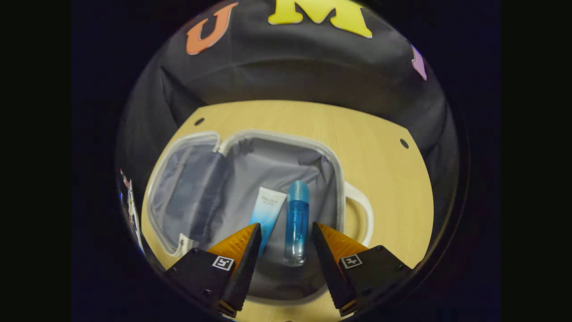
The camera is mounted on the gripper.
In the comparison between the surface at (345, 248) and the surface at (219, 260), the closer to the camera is the surface at (219, 260).
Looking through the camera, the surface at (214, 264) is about 61 mm away.
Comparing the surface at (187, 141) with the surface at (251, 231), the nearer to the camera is the surface at (251, 231).
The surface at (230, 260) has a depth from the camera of 69 mm.
